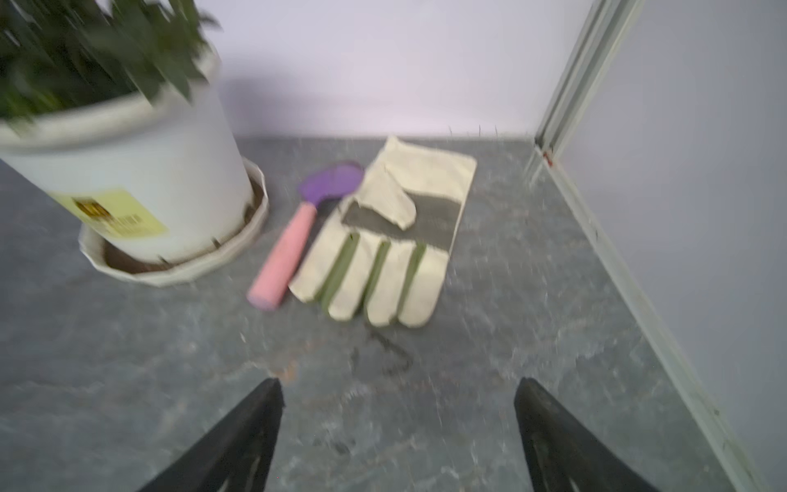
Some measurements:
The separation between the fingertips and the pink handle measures 0.21 m.
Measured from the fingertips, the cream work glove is 0.19 m away.
